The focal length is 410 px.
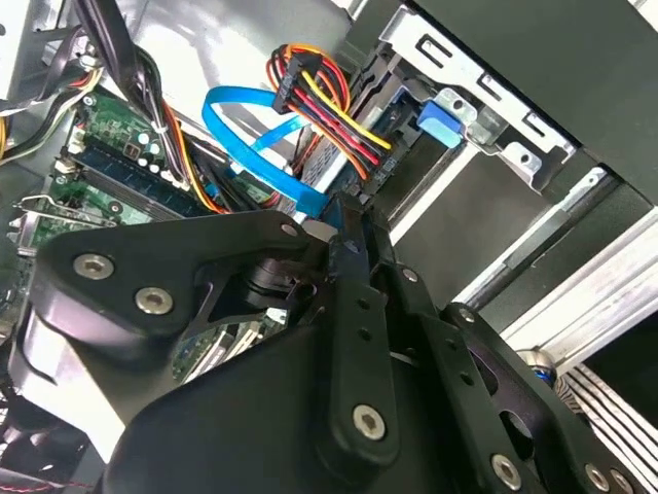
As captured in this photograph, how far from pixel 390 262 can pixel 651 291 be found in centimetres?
40.8

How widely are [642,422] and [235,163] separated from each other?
547 millimetres

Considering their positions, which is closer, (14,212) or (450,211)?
(450,211)

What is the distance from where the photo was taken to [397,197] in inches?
6.90

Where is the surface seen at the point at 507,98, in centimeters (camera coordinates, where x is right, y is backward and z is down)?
(6.1, -13.8, -5.0)

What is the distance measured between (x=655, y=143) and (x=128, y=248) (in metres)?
0.169

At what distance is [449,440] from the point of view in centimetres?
7.2

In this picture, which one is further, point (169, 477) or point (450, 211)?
point (450, 211)

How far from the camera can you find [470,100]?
5.86 inches

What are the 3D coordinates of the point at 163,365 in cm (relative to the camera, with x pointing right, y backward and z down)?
(-2.9, -7.2, 2.1)

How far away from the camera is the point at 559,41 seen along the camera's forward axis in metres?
0.124

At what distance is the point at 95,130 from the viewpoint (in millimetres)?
295

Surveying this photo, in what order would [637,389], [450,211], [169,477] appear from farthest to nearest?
[637,389], [450,211], [169,477]

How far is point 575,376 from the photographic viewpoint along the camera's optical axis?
519 mm

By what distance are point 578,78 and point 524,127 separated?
21 mm

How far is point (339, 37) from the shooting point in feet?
0.920

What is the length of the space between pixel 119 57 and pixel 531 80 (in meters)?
0.167

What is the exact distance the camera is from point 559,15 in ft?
0.395

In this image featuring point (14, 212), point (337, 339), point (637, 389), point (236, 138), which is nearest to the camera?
point (337, 339)

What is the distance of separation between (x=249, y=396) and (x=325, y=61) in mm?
164

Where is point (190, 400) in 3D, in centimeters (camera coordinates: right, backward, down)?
(-2.0, -6.1, 2.3)

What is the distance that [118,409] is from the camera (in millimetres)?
63

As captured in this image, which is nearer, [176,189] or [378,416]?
[378,416]
